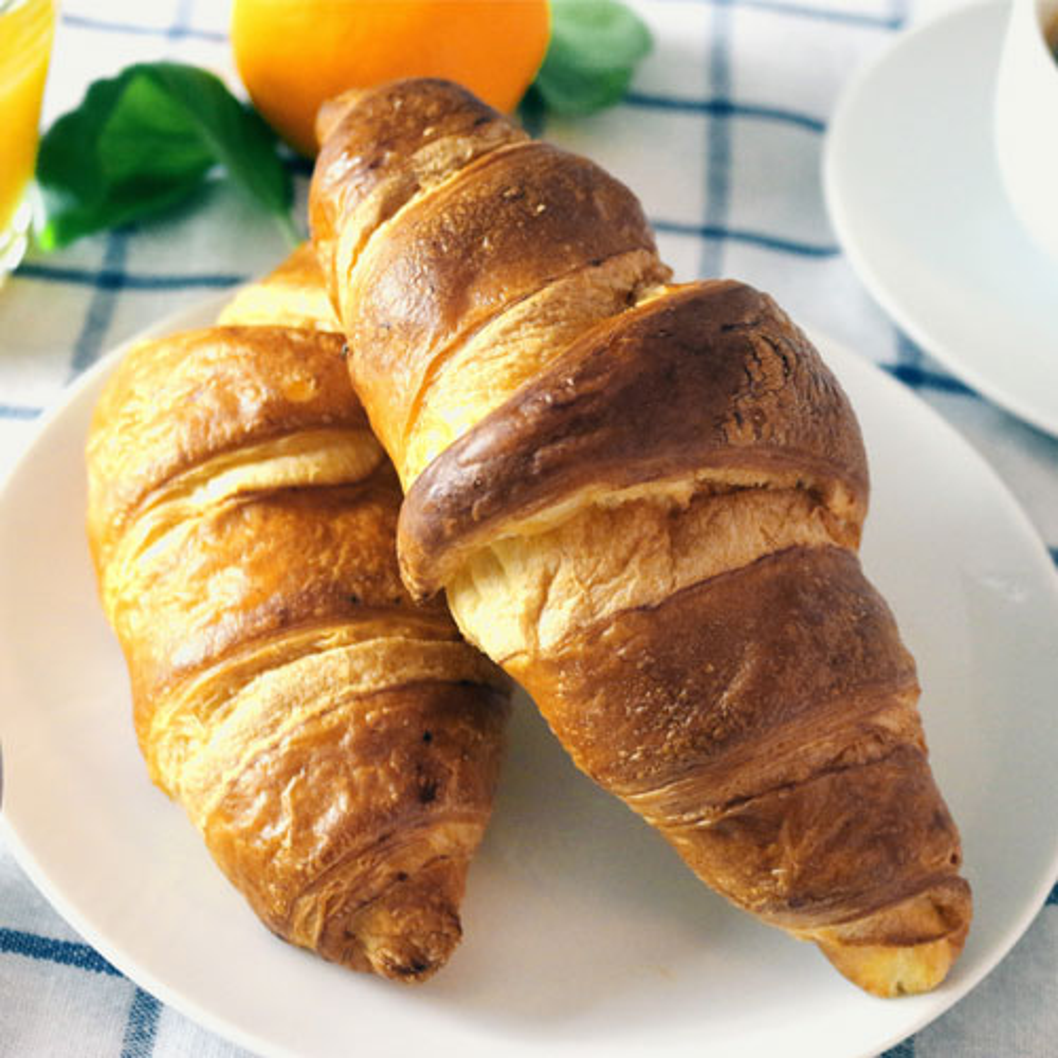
Q: What's the z-distance of the green leaf at (151,151) from the camera? Give it in mm. Format: JSON
A: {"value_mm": 445}
Q: How far away from the viewer does the croissant at (640,519) sit? Give it in mm. Format: JSON
A: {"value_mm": 304}
Q: What's the range from the camera to the surface at (420,128)? Give it in mm. Format: JSON
A: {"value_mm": 341}
Q: Guess how far the surface at (540,199) is from the lens. Give it in mm. Format: JSON
A: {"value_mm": 325}
Q: How far does the camera sit from the surface at (756,667)? Give it in mm. Format: JSON
A: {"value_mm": 299}
